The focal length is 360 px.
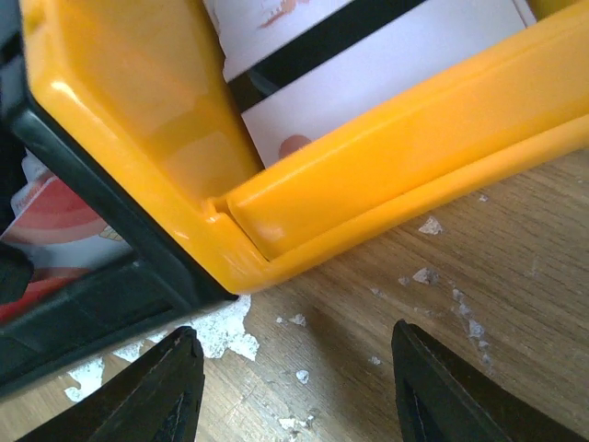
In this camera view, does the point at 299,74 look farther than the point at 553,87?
Yes

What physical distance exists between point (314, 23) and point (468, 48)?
0.159 feet

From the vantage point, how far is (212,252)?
86 millimetres

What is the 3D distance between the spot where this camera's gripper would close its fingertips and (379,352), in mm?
30

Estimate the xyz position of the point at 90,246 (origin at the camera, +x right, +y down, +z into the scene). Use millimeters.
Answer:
(-60, 7, 105)

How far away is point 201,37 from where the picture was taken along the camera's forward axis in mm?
126

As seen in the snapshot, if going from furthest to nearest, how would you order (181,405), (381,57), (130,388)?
(381,57) → (181,405) → (130,388)

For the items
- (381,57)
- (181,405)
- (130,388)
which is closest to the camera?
(130,388)

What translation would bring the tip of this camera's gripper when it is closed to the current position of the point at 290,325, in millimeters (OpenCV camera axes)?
(-2, 2, 27)

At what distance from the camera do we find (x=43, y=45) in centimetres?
6.7

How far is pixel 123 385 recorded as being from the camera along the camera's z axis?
0.063 m

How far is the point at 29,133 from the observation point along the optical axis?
0.234 feet

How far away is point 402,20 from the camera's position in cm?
10.6

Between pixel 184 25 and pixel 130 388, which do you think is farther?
pixel 184 25

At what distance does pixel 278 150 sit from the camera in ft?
0.389

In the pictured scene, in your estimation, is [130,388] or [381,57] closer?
[130,388]

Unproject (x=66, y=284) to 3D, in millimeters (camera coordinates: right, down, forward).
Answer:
(-69, 19, 107)

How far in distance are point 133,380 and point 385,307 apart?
74mm

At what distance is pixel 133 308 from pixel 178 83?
0.065 meters

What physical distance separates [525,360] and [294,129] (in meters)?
0.094

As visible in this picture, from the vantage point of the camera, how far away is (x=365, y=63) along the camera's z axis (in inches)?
4.30

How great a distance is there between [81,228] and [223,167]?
0.045 metres

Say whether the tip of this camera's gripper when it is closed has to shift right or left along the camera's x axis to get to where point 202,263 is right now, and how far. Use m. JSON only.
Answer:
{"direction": "left", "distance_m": 0.023}

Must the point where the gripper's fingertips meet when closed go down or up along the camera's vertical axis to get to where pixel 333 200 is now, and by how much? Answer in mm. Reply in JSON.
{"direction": "up", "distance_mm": 38}

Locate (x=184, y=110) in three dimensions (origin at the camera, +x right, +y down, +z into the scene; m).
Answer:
(-0.029, -0.029, 0.095)

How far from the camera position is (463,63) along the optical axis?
0.229 feet
